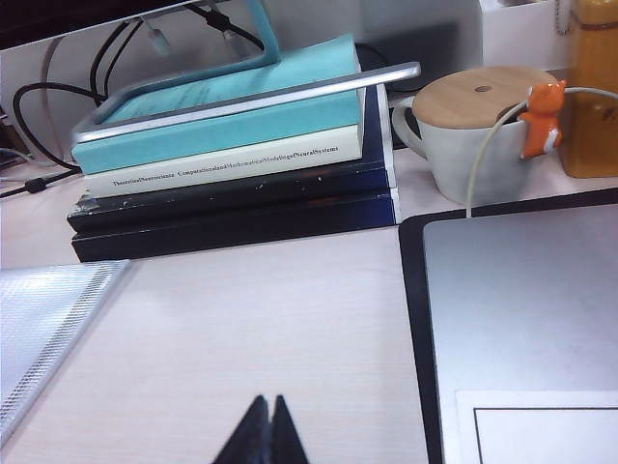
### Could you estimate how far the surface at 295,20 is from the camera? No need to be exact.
~54 centimeters.

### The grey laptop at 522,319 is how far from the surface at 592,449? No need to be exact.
~7 centimeters.

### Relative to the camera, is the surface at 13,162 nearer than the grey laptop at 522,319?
No.

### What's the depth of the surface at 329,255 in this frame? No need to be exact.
~34 centimeters.

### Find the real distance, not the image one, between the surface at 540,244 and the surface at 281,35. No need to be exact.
~42 centimeters.

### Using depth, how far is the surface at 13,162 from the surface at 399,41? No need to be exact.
~61 centimeters.

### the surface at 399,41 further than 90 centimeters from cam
No.

